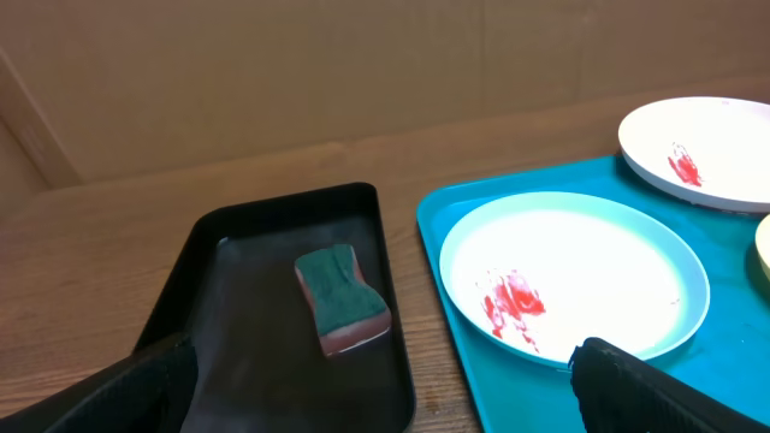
teleop check: sideways distance from claw to the light blue plate at (576,278) in cm?
=> right by 15.1 cm
Depth estimate for the light blue plate at (576,278), please. Report lengths in cm.
=> 30.9 cm
